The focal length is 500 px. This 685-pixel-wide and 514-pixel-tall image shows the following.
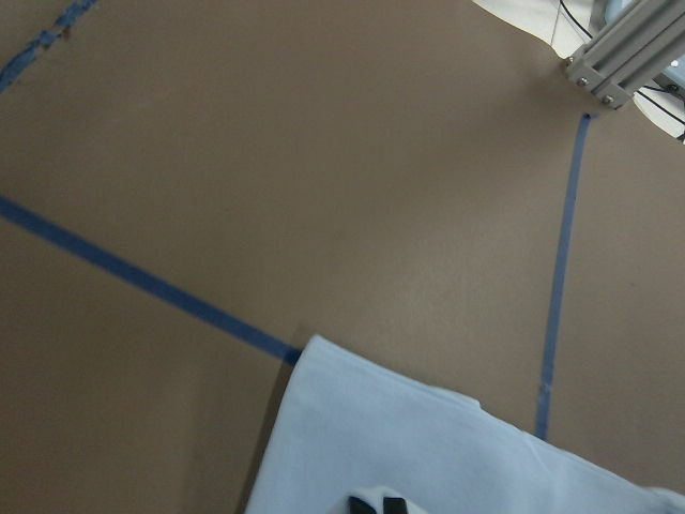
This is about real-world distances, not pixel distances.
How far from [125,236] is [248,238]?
0.232 feet

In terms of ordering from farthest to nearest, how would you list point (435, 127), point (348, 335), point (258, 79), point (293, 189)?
1. point (435, 127)
2. point (258, 79)
3. point (293, 189)
4. point (348, 335)

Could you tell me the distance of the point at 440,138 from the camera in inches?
16.00

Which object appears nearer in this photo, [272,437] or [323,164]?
[272,437]

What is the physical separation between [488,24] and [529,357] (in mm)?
332

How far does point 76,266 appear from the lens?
0.880ft

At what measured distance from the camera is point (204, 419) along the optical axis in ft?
0.858

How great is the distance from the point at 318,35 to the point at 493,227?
0.208 m

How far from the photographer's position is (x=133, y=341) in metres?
0.264

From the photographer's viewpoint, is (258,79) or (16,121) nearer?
(16,121)

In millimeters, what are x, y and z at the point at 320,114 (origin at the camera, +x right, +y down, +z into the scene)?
(-17, -109, 371)

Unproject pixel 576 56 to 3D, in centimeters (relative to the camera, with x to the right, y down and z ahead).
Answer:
(23.1, -20.2, 49.1)

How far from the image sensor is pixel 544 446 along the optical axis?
33.0 centimetres

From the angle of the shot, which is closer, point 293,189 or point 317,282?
point 317,282

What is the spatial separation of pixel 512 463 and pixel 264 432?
160 mm

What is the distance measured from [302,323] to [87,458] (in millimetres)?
130

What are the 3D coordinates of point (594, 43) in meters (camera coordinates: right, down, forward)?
(0.241, -0.208, 0.476)

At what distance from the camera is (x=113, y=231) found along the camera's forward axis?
0.927ft

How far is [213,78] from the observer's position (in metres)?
0.349

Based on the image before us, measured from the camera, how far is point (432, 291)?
34.5cm

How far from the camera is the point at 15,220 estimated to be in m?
0.266

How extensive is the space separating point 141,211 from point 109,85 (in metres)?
0.092

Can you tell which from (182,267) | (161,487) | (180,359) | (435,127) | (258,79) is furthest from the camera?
(435,127)
